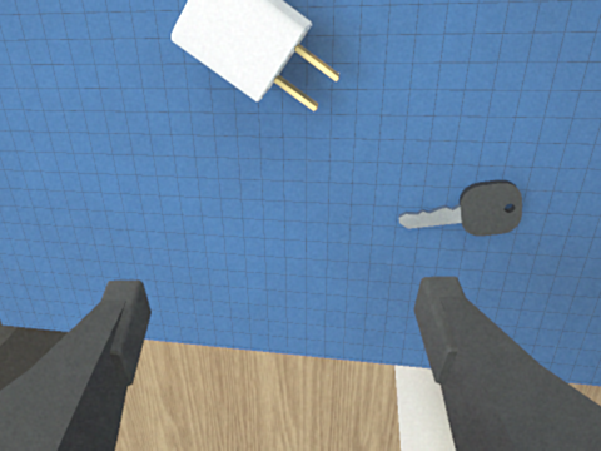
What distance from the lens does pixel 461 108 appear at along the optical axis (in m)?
0.179

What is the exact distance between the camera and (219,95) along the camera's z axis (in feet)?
0.614

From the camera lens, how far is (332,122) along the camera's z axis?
18.7 cm

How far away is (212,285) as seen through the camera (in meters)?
0.232

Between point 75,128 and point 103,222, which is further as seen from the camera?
point 103,222

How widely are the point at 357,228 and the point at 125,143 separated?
4.22 inches

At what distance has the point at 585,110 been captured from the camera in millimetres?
175

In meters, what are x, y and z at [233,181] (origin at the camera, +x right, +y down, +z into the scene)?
(-0.029, -0.019, 0.204)

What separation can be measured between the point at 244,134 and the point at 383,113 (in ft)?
0.183

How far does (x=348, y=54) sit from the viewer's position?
0.573ft

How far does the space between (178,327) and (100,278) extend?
0.048 m

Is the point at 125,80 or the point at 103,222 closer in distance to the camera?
the point at 125,80

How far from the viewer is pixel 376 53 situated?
173 millimetres

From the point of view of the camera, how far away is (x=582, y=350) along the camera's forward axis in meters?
0.223

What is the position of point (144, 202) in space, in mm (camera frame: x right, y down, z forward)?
(-72, -11, 215)

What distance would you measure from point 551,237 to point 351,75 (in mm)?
104
